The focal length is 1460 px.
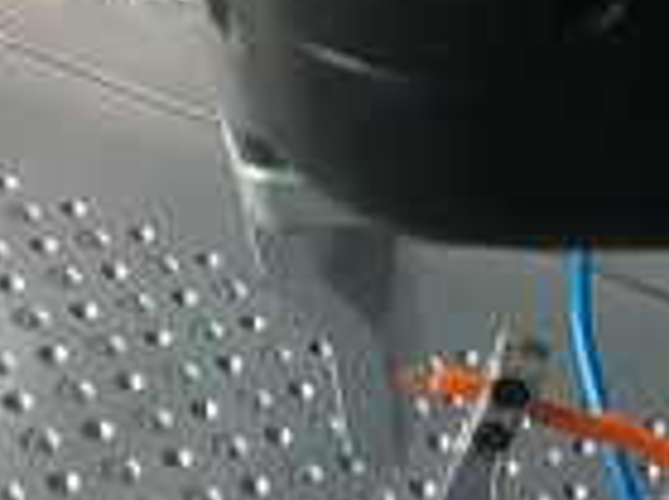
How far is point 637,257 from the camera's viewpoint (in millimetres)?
491

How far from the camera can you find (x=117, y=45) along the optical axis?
1.678ft

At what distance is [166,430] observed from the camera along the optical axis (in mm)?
374

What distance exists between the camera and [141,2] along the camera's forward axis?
0.538 meters

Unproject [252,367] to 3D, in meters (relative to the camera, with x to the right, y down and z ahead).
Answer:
(-0.022, 0.032, 0.400)

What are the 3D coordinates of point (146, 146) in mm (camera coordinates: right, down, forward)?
(-57, -31, 470)

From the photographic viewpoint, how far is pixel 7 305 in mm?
397

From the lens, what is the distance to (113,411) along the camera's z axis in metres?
0.374

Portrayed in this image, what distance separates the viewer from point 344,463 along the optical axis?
0.383 metres

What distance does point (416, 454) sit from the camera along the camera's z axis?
38.6cm

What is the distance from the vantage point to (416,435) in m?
0.393

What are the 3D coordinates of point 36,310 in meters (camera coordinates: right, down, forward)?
(-0.077, 0.016, 0.399)
